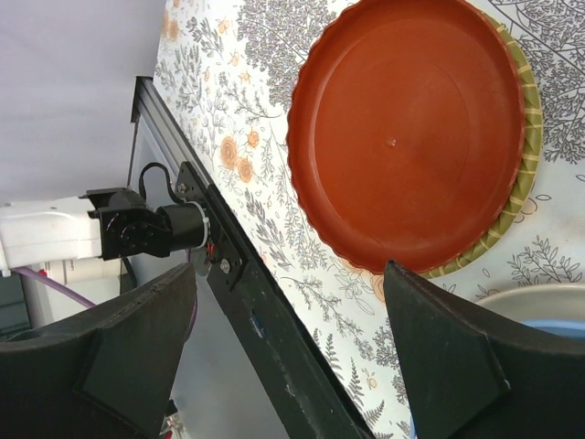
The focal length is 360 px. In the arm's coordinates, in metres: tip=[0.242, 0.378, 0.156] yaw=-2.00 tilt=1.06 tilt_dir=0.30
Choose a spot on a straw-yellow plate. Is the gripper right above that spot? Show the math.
Straw-yellow plate: at (517, 197)
Going straight down, the gripper lands at: (436, 235)
Error right in the picture ~ 0.046 m
Error up in the picture ~ 0.028 m
Picture right, in the arm's axes = (cos(yaw), sin(yaw)) = (cos(-2.00), sin(-2.00)) = (-0.416, -0.909)
Picture up, in the arm's axes = (-sin(yaw), cos(yaw)) = (0.909, -0.416)
Move = error right * picture right + error up * picture up = 0.046 * (-0.416, -0.909) + 0.028 * (0.909, -0.416) = (0.006, -0.053) m
New position = tip + move = (0.242, 0.378) + (0.006, -0.053) = (0.248, 0.325) m
Distance to move = sqrt(0.006**2 + (-0.053)**2) = 0.053 m
Lined up (within 0.02 m)? 0.053 >= 0.02, so no
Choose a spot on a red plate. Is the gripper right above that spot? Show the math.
Red plate: at (411, 129)
Going straight down, the gripper lands at: (436, 235)
Error right in the picture ~ -0.020 m
Error up in the picture ~ 0.066 m
Picture right, in the arm's axes = (cos(yaw), sin(yaw)) = (cos(-2.00), sin(-2.00)) = (-0.416, -0.909)
Picture up, in the arm's axes = (-sin(yaw), cos(yaw)) = (0.909, -0.416)
Move = error right * picture right + error up * picture up = -0.020 * (-0.416, -0.909) + 0.066 * (0.909, -0.416) = (0.068, -0.009) m
New position = tip + move = (0.242, 0.378) + (0.068, -0.009) = (0.310, 0.369) m
Distance to move = sqrt(0.068**2 + (-0.009)**2) = 0.069 m
Lined up (within 0.02 m)? 0.069 >= 0.02, so no
